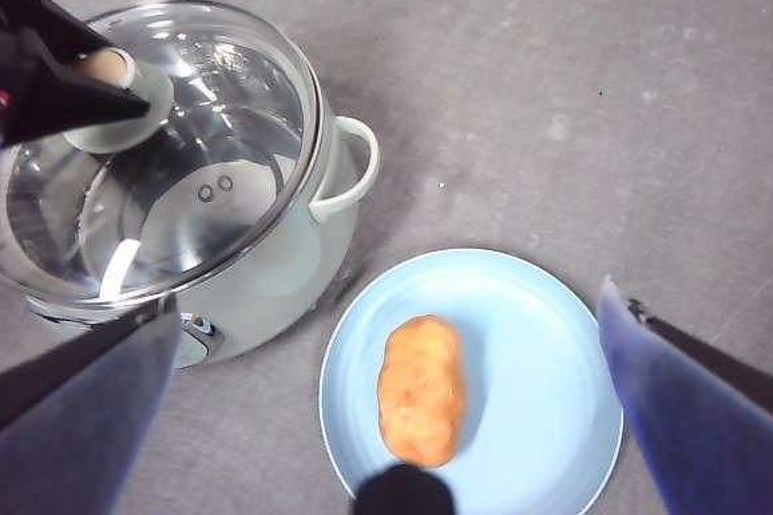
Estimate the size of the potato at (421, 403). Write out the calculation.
Physical size ≈ 8.9 cm
Endpoints: (421, 316), (421, 464)
Size in the image = 464 - 316 = 148 px
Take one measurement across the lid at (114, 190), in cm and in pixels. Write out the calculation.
Physical size ≈ 23.2 cm
Endpoints: (19, 285), (277, 30)
Size in the image = √((277 - 19)² + (285 - 30)²) = 363 px
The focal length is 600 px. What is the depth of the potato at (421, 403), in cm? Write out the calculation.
Depth = focal length × physical size / size in the image = 600 × 8.9 / 148 = 36.1 cm
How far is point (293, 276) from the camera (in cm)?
39.2
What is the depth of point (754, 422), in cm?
6.8
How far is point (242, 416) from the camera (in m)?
0.092
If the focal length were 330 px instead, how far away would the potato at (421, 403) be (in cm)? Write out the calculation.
Depth = focal length × physical size / size in the image = 330 × 8.9 / 148 = 19.8 cm
